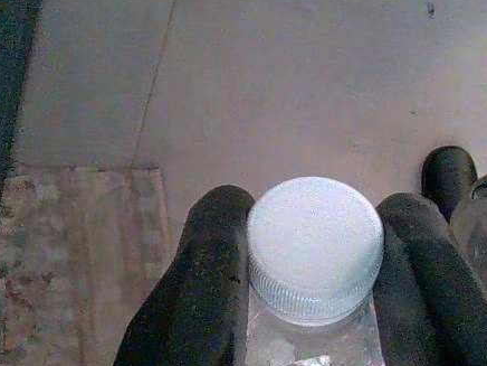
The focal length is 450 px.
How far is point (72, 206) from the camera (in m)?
0.678
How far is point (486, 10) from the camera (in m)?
0.566
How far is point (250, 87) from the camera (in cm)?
62.5
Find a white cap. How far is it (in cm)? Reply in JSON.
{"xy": [315, 232], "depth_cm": 8.4}
